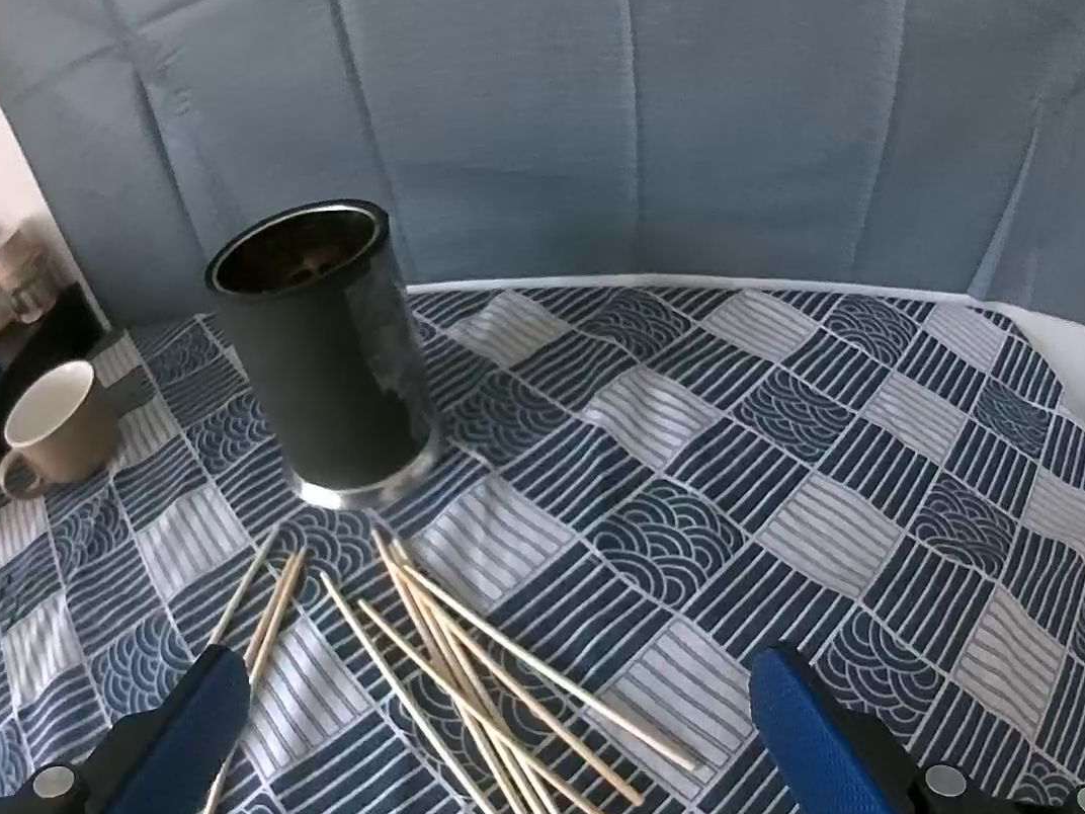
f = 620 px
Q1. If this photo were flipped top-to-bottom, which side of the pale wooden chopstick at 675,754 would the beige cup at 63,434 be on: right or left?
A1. left

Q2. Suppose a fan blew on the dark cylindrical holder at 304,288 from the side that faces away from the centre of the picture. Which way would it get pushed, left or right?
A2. right

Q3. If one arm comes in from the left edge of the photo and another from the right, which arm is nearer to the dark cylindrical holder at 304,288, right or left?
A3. left

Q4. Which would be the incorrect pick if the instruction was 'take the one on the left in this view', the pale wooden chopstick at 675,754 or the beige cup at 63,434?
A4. the pale wooden chopstick

